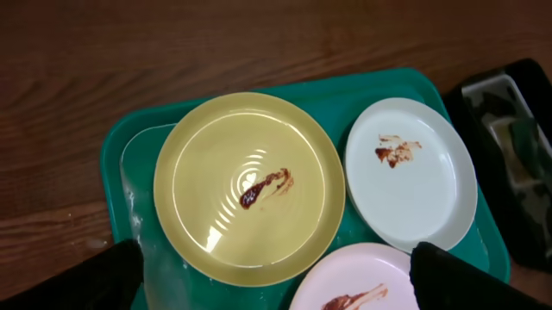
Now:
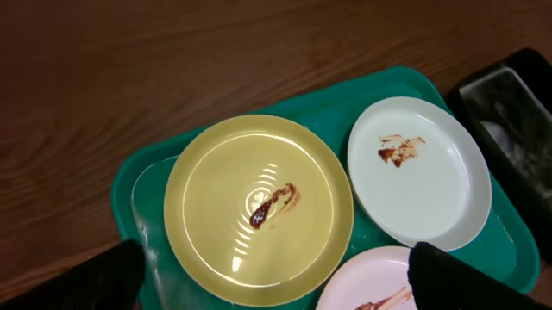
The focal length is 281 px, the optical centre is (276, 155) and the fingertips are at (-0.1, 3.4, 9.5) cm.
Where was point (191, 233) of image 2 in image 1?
[179, 206]
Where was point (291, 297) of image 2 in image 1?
[271, 281]
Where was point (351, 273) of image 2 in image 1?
[333, 265]
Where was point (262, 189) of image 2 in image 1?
[256, 170]
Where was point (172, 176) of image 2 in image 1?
[165, 145]
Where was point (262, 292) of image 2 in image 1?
[242, 272]
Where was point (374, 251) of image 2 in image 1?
[359, 246]
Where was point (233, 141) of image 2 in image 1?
[233, 117]
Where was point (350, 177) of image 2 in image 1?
[346, 171]
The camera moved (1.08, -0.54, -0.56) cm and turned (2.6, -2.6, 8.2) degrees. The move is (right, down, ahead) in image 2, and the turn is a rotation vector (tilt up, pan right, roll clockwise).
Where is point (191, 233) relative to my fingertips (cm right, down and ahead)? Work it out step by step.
Same point in image 1: (179, 206)
Lens distortion: small
With the camera's turn undone = (179, 206) rotated by (-2.6, 2.6, -8.2) degrees = (201, 231)
Shift in x = 201 - 191 = 10 px
Pixels from centre = 201 - 276 = -75 px
Depth = (focal length * move right - pixels from centre * move ahead) / shift = (281 * 1.08 - (-75) * (-0.56)) / 10 = (303.48 - 42) / 10 = 261.48 / 10 = 26.1 cm
Right of the camera = (x - centre x) * depth / focal length = (191 - 276) * 26.1 / 281 = -7.9 cm
Down from the camera = (y - centre y) * depth / focal length = (233 - 155) * 26.1 / 281 = 7.2 cm
From the fingertips = (right, down, depth) - fingertips = (-7.9, 7.2, 26.1) - (-0.1, 3.4, 9.5) = (-7.8, 3.8, 16.6) cm
If I closed now, would that point be between the fingertips? no
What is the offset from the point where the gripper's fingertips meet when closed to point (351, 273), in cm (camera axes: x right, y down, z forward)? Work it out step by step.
Same point in image 1: (333, 265)
Lens distortion: small
With the camera's turn undone = (333, 265) rotated by (-2.6, 2.6, -8.2) degrees = (364, 271)
Shift in x = 364 - 351 = 13 px
Pixels from centre = 364 - 276 = 88 px
Depth = (focal length * move right - pixels from centre * move ahead) / shift = (281 * 1.08 - 88 * (-0.56)) / 13 = (303.48 - (-49.28)) / 13 = 352.76 / 13 = 27.1 cm
Right of the camera = (x - centre x) * depth / focal length = (351 - 276) * 27.1 / 281 = 7.2 cm
Down from the camera = (y - centre y) * depth / focal length = (273 - 155) * 27.1 / 281 = 11.4 cm
From the fingertips = (right, down, depth) - fingertips = (7.2, 11.4, 27.1) - (-0.1, 3.4, 9.5) = (7.3, 8.0, 17.6) cm
If I closed now, would that point be between the fingertips? no
